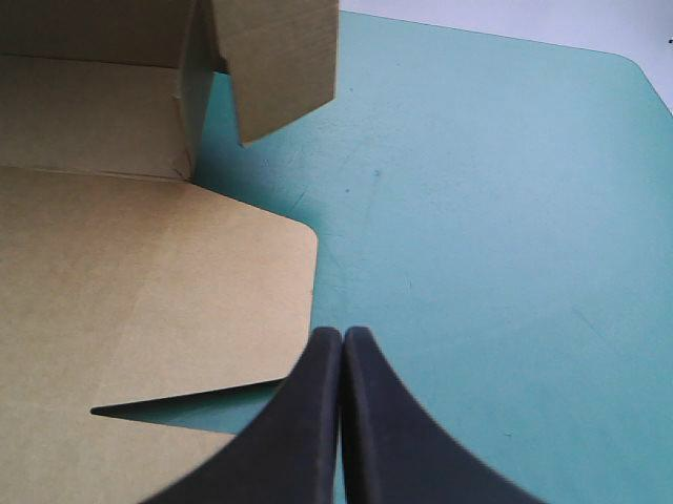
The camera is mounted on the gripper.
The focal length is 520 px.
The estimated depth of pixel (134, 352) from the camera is 28.2 cm.
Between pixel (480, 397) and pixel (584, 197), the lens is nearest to pixel (480, 397).
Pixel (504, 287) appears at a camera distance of 35.7 cm.
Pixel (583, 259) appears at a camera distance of 38.7 cm.
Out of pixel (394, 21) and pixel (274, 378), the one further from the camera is pixel (394, 21).
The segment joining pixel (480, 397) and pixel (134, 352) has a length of 19.2 cm.
